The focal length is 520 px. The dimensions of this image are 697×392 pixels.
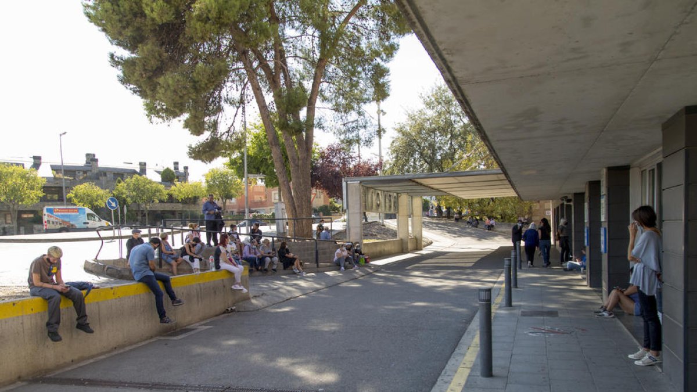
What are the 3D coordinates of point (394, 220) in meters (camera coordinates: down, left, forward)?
(2.42, -4.57, 51.66)

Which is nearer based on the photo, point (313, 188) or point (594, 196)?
point (594, 196)

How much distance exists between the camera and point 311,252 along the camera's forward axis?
61.4ft

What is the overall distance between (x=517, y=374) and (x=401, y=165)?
39921 mm

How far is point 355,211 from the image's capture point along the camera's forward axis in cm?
2142

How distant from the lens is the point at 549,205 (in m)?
43.6

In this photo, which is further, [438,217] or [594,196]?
[438,217]

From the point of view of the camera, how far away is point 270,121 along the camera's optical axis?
67.0 ft

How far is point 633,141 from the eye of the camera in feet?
21.1

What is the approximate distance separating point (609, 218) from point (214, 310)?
730 cm

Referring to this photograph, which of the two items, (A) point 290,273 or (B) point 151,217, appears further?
(B) point 151,217

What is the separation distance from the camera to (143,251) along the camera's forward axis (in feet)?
27.2

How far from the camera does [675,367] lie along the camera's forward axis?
15.5 ft

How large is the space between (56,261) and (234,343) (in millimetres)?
2624

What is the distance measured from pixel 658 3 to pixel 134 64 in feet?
60.6

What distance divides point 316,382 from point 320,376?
264 millimetres

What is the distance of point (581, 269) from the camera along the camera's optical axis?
14742 mm

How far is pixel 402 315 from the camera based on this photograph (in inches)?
369

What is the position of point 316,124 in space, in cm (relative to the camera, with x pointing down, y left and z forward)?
(-305, 135, 2228)

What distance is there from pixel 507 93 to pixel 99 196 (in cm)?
6153

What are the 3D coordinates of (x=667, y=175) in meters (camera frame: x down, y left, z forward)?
(-0.19, -3.03, 4.96)

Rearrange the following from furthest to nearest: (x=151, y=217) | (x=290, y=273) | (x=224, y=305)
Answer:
(x=151, y=217)
(x=290, y=273)
(x=224, y=305)

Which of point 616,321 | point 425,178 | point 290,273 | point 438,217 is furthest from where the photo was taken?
point 438,217
